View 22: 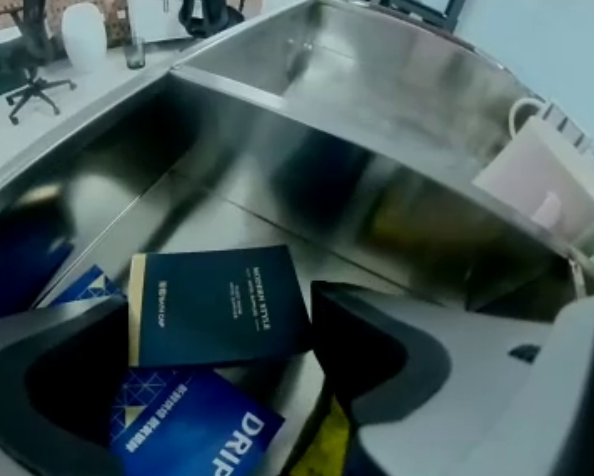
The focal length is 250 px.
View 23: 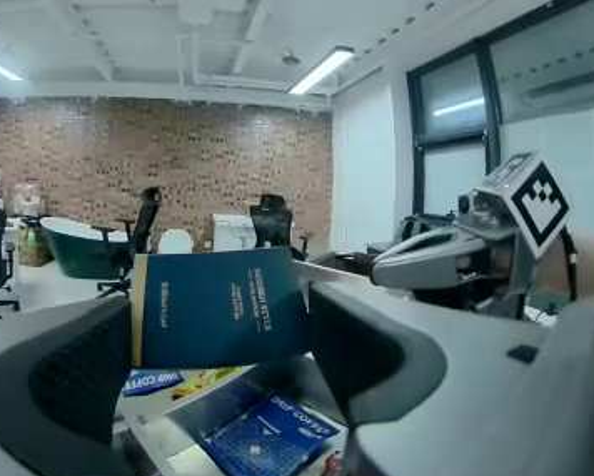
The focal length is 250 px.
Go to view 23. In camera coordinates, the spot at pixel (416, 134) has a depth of 9.3 feet.
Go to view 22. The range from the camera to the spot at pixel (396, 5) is 5.7 feet.
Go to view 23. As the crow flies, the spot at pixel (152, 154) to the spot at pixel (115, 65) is 4.6 feet.
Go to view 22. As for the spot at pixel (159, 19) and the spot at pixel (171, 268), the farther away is the spot at pixel (159, 19).
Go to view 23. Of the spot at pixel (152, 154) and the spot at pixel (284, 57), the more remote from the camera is the spot at pixel (152, 154).
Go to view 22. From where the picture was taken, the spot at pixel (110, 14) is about 4.7 feet away.
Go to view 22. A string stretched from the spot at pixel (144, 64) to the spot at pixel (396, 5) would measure 8.2 feet.
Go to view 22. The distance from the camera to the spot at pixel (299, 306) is 0.4 feet.
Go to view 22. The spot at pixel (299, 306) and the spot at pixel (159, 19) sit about 9.2 feet from each other.
